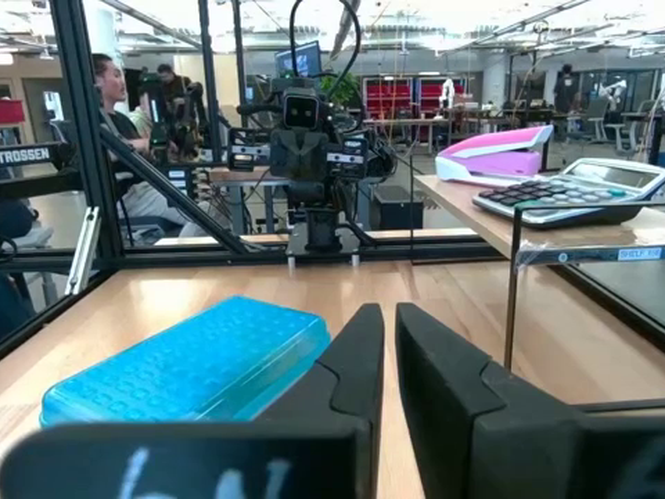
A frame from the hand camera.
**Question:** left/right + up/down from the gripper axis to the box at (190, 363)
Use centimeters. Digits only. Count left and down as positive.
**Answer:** +14.0, +15.7

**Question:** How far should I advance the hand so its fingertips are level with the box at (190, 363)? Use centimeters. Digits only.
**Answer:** 20.9

